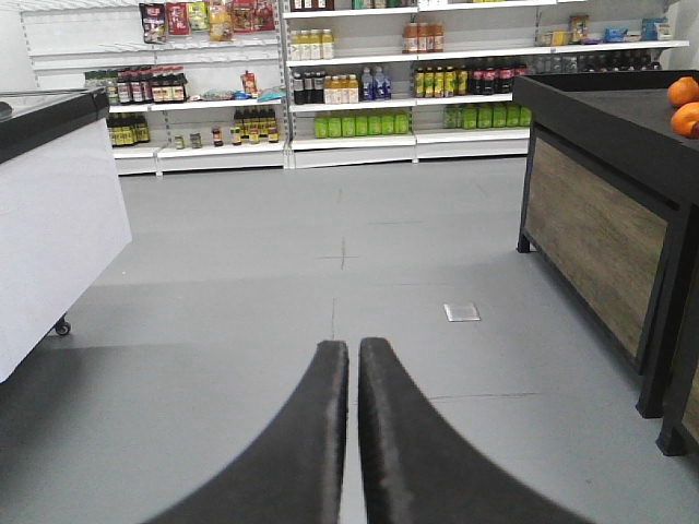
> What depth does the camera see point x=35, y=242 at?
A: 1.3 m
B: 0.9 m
A
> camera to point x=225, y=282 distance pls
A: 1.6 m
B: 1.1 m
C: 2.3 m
C
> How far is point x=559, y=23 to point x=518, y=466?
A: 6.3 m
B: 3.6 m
B
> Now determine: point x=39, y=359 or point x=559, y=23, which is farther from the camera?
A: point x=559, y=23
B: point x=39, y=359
A
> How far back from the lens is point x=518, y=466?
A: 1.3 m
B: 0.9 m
A
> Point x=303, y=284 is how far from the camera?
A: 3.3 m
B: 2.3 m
B
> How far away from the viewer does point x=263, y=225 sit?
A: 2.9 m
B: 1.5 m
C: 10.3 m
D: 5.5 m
A
